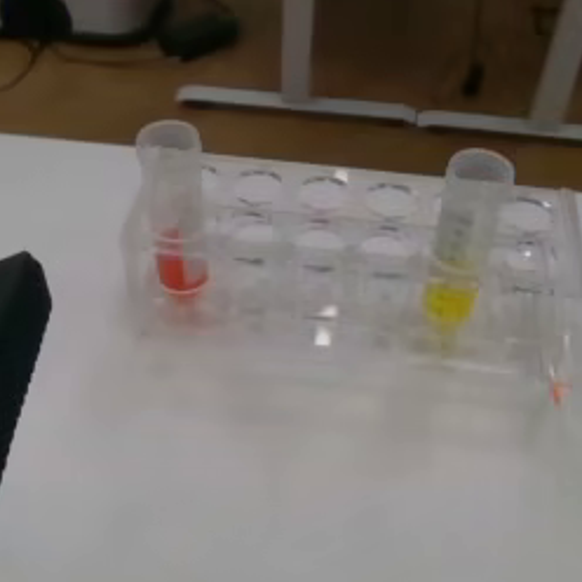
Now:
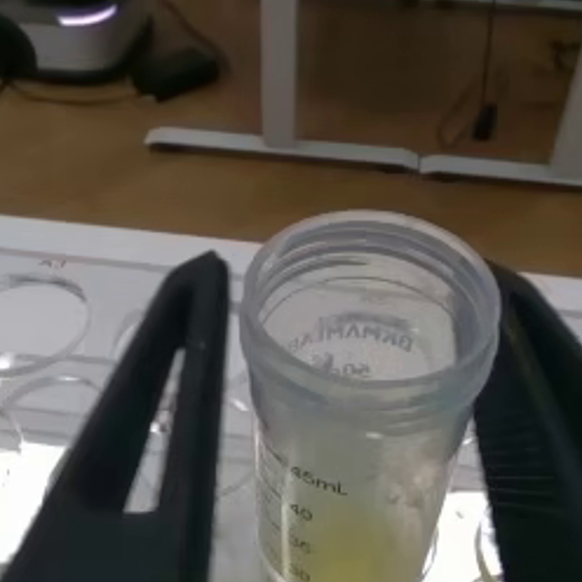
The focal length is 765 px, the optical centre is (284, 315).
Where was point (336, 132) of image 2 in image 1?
[343, 90]
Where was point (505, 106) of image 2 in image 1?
[491, 66]
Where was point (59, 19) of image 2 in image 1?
out of view
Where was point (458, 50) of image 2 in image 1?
[449, 14]
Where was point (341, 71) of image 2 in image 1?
[344, 34]
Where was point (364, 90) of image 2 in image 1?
[366, 51]
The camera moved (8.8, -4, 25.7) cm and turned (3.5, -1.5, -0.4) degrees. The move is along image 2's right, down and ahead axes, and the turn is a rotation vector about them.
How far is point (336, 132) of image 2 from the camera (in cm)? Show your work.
Match in image 1: (343, 90)
Lens distortion: small
Corrected for the turn = (343, 90) rotated by (-3.5, 1.5, 0.4) degrees = (363, 140)
Shift in x = 363 - 336 = 27 px
Pixels from centre = 363 - 284 = 79 px
Depth = (focal length * move right - pixels from centre * move ahead) / shift = (765 * 8.8 - 79 * 25.7) / 27 = (6732 - 2030.3) / 27 = 4701.7 / 27 = 174.1 cm
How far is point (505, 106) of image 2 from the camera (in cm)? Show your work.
Match in image 1: (491, 66)
Lens distortion: small
Corrected for the turn = (491, 66) rotated by (-3.5, 1.5, 0.4) degrees = (510, 117)
Shift in y = 117 - 106 = 11 px
Pixels from centre = 117 - 315 = -198 px
Depth = (focal length * move down - pixels from centre * move ahead) / shift = (765 * (-4) - (-198) * 25.7) / 11 = (-3060 - (-5088.6)) / 11 = 2028.6 / 11 = 184.4 cm
